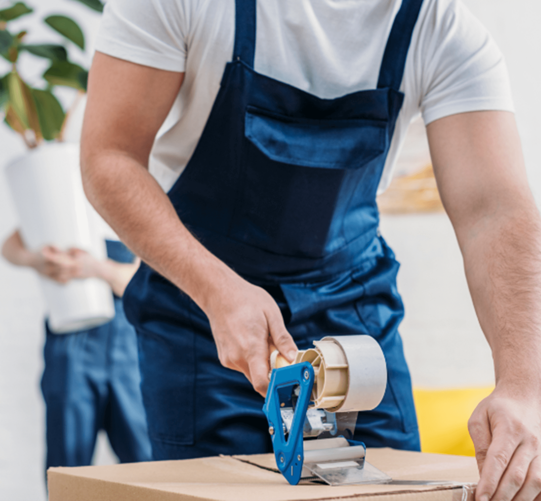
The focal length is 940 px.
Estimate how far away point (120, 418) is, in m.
3.247
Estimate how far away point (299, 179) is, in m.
1.690
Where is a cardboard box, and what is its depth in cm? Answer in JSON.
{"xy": [261, 481], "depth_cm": 127.1}
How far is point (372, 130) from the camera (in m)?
1.744
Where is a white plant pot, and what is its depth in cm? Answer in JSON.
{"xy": [61, 229], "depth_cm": 290.0}
